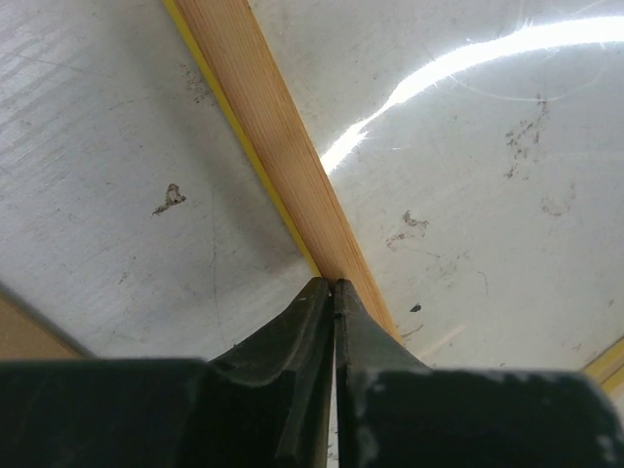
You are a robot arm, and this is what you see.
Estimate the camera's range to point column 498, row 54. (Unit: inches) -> Its depth is about 6.4 inches.
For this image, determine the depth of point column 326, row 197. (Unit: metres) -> Roughly 0.145 metres.
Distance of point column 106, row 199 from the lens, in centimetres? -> Somewhere near 13.3 centimetres.
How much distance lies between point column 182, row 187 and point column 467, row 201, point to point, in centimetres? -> It's about 12.0 centimetres.
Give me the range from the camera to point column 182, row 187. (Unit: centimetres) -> About 13.9 centimetres.
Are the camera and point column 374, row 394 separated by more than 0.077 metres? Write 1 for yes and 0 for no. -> 0
